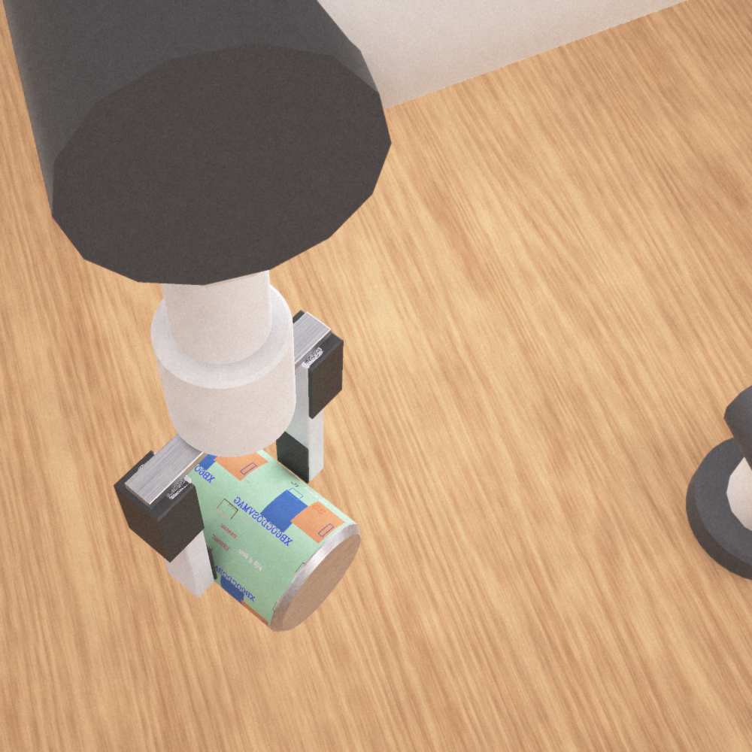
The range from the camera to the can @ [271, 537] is 588 mm.
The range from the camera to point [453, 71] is 324 mm.
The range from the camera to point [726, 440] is 964 mm.
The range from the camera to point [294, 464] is 629 mm.
